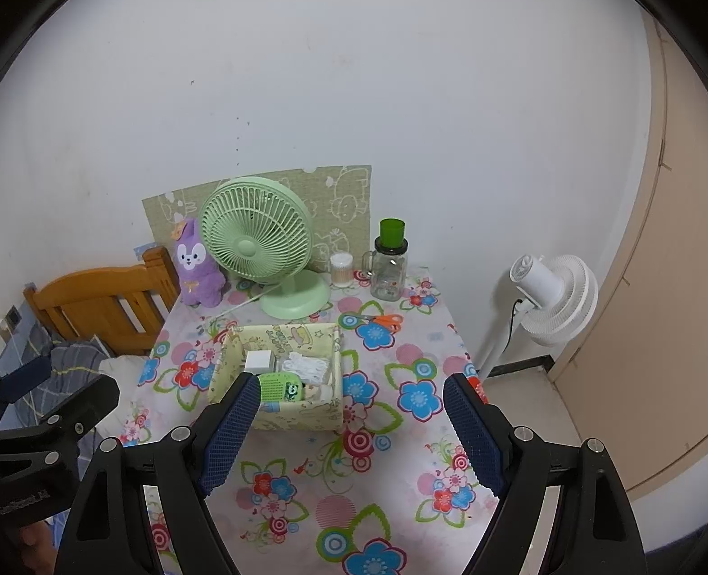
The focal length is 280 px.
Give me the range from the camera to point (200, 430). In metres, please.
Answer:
about 0.072 m
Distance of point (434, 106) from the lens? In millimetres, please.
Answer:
about 513 mm
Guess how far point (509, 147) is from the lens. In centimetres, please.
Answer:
about 57.5 cm
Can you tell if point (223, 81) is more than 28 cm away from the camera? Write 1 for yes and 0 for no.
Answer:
1
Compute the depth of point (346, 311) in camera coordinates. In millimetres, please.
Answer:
about 627 mm
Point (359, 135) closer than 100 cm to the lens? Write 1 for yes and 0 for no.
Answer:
1
